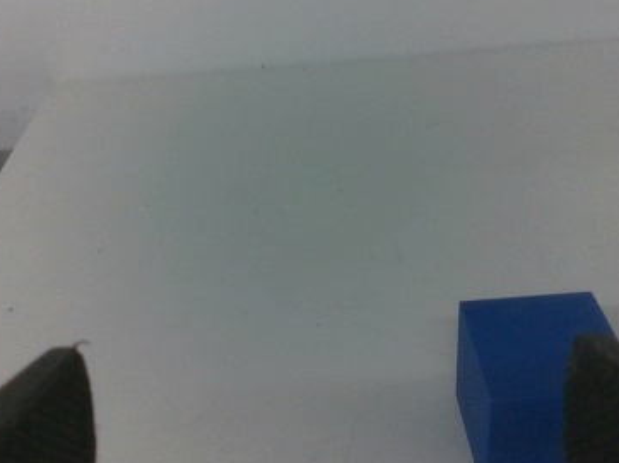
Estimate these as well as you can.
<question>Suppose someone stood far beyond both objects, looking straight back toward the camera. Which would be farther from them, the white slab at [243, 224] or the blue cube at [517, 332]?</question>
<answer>the blue cube</answer>
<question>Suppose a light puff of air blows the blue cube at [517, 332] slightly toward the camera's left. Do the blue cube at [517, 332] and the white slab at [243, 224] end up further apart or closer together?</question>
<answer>closer together</answer>
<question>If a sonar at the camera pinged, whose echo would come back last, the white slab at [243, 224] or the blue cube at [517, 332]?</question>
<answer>the white slab</answer>
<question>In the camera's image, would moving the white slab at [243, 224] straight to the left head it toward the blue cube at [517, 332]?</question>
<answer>no</answer>
